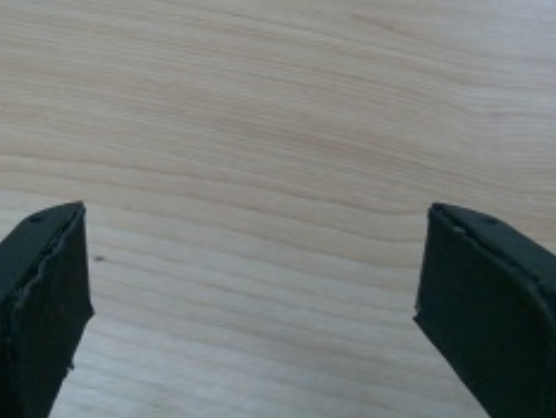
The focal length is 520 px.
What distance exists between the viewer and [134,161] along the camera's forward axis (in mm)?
173

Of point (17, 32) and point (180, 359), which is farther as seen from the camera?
point (17, 32)

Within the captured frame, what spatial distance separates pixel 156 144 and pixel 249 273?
0.195 ft

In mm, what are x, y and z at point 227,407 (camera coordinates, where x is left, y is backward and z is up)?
(13, -130, -50)

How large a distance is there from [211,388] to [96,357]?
0.104 ft

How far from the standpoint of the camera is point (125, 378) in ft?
0.43

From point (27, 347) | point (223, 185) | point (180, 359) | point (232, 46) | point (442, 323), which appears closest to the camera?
point (27, 347)

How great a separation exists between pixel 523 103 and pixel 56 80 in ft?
0.57

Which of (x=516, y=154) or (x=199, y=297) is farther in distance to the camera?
(x=516, y=154)

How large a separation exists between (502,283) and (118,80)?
161mm

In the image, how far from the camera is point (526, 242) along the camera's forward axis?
86 millimetres

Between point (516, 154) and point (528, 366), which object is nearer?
point (528, 366)

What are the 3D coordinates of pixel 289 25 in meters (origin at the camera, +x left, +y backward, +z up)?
(-0.004, -0.218, 0.077)

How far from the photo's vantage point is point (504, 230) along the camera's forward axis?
0.09 meters

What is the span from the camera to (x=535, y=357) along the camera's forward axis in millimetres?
74

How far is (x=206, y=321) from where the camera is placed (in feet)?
0.47

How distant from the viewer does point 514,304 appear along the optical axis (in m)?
0.08

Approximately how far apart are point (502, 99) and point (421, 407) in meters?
0.12

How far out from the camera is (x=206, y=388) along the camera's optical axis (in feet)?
0.43

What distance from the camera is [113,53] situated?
0.20 metres

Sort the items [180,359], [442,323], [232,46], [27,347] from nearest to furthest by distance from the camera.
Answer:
[27,347], [442,323], [180,359], [232,46]

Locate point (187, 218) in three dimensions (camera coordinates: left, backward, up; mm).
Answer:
(29, -161, -3)

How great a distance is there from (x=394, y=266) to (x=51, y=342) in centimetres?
10.5
